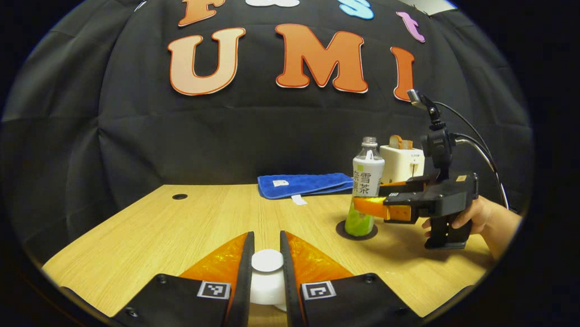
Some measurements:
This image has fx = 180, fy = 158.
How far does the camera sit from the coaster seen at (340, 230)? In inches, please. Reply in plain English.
The z-distance from the camera to the coaster seen at (340, 230) is 14.5 inches.
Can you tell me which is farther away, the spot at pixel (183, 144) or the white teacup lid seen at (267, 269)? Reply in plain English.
Comparing the white teacup lid seen at (267, 269) and the spot at pixel (183, 144), the more distant object is the spot at pixel (183, 144).
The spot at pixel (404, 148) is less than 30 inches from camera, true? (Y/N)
Y.
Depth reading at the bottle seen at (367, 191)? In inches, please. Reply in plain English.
The estimated depth of the bottle seen at (367, 191) from the camera is 11.6 inches.
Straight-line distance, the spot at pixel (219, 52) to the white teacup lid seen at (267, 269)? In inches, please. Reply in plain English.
Taking depth into account, the spot at pixel (219, 52) and the white teacup lid seen at (267, 269) are 28.4 inches apart.
